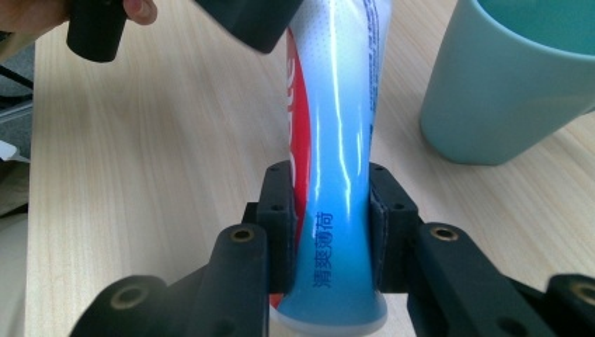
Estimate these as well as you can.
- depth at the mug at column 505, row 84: 0.14 m
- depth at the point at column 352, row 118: 0.09 m
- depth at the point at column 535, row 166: 0.21 m
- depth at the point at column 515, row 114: 0.16 m
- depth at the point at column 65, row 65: 0.28 m
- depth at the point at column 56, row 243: 0.19 m
